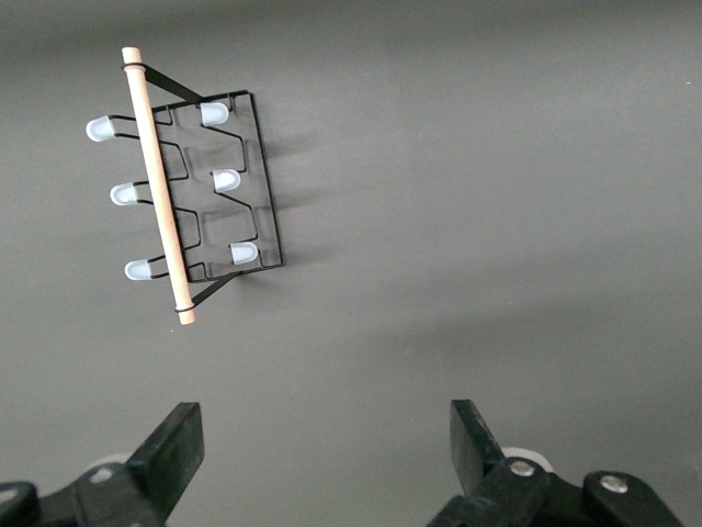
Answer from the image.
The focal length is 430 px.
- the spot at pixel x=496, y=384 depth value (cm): 60.4
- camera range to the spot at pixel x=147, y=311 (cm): 58.4
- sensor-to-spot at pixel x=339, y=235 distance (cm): 56.8
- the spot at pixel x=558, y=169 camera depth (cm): 55.5
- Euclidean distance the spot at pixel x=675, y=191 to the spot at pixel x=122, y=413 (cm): 82.4
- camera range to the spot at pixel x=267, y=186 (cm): 55.6
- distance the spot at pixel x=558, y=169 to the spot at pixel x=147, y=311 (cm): 58.6
